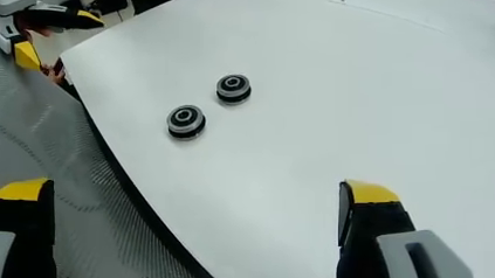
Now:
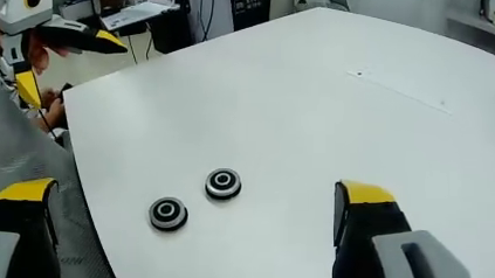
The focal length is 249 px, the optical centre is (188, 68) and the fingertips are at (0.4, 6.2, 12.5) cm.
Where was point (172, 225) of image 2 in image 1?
[190, 130]
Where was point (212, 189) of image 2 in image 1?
[223, 92]
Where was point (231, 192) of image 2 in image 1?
[241, 92]
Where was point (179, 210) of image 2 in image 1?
[196, 115]
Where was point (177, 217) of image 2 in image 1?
[195, 121]
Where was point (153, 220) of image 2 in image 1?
[171, 127]
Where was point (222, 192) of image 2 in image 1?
[234, 93]
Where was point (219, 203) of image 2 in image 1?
[231, 106]
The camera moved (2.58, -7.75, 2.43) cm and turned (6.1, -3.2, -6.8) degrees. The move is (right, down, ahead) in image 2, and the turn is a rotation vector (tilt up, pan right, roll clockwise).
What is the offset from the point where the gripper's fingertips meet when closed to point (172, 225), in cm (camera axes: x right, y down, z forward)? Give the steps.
Same point in image 1: (190, 130)
Lens distortion: too large to triangulate
Depth ~ 23.2 cm
Right of the camera ~ -1.8 cm
Down from the camera ~ 17.2 cm
From the fingertips = (right, down, depth) - fingertips = (-1.8, 17.2, 23.2) - (0.4, 6.2, 12.5) = (-2.2, 11.0, 10.7) cm
Between the fingers? no
